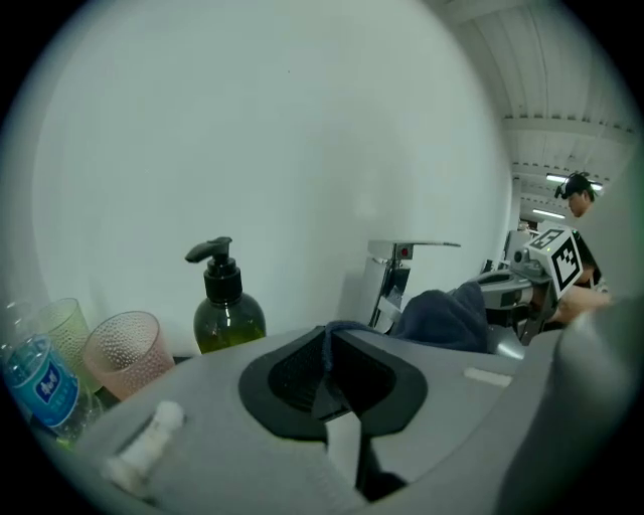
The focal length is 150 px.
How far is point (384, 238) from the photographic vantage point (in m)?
0.252

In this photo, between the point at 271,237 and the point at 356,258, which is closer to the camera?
the point at 271,237

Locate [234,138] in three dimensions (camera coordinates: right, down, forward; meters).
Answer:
(-0.092, -0.122, 0.122)

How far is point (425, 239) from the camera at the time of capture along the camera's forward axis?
30.8cm

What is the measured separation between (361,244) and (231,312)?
19.3cm

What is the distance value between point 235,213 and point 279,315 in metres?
0.141

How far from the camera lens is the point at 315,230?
0.193 metres

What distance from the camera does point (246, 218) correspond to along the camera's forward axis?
15.3 cm

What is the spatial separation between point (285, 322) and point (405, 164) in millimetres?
329

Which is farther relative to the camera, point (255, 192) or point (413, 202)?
point (413, 202)

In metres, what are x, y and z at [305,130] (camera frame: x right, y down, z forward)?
(-0.021, -0.150, 0.150)

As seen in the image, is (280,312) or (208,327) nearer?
(208,327)

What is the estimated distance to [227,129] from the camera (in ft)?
0.378

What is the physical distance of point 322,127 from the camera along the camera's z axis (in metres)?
0.157

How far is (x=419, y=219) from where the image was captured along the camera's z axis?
0.281 m

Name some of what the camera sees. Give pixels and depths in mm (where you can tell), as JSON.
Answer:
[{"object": "bunched cloth", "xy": [447, 316]}, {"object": "faucet", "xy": [395, 276], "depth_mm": 167}]

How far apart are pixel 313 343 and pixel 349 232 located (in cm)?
16.2

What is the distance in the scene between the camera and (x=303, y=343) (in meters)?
0.081
